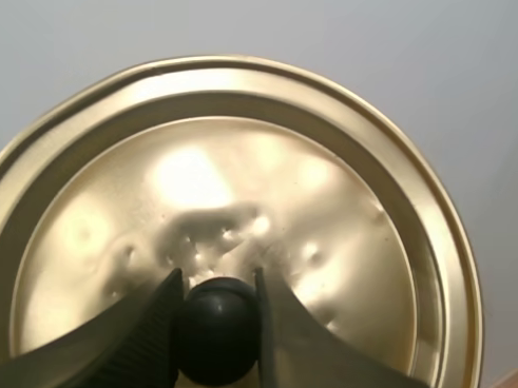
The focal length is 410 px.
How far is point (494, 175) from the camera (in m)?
0.48
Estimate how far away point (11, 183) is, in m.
0.13
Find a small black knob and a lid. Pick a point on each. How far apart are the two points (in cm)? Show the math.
Small black knob: at (217, 322), depth ≈ 11.7 cm
Lid: at (210, 166), depth ≈ 14.5 cm
Gap in the image plane ≈ 4.6 cm
Depth gap = 14.5 - 11.7 = 2.8 cm
Total distance = √(gap in the image plane² + depth gap²) = √(4.6² + 2.8²) = 5.4 cm
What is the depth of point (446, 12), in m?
0.39
